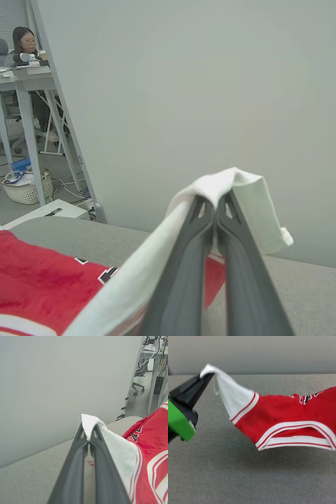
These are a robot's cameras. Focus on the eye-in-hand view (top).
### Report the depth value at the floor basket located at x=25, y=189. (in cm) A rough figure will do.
approx. 161 centimetres

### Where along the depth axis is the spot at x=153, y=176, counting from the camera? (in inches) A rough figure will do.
approx. 31 inches

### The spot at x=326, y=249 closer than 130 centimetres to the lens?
yes

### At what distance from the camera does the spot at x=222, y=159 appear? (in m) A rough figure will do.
approx. 0.63 metres

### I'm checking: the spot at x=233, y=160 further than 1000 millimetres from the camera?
no

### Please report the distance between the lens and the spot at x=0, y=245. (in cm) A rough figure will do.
approx. 24 centimetres

